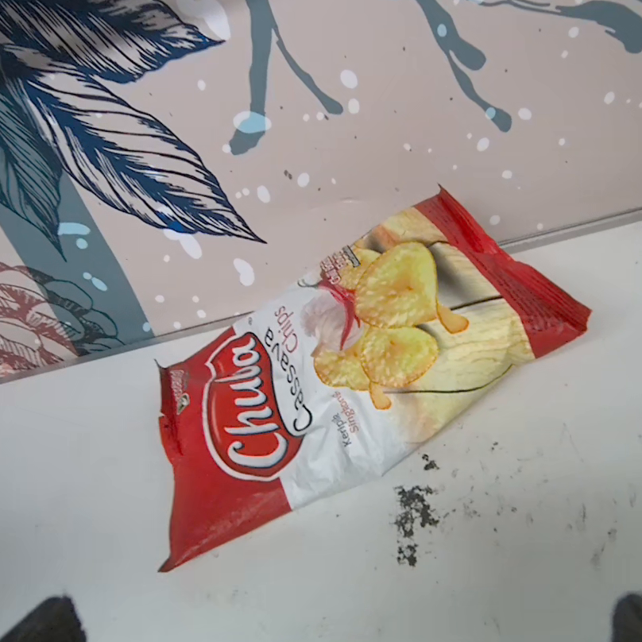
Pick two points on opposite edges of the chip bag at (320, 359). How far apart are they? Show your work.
True span ≈ 14.3 cm
Endpoints: (278, 297), (392, 465)
Apparent span = √((392 − 278)² + (465 − 297)²) = 203 px
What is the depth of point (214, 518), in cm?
31.1
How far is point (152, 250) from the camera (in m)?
0.51
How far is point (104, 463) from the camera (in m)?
0.41
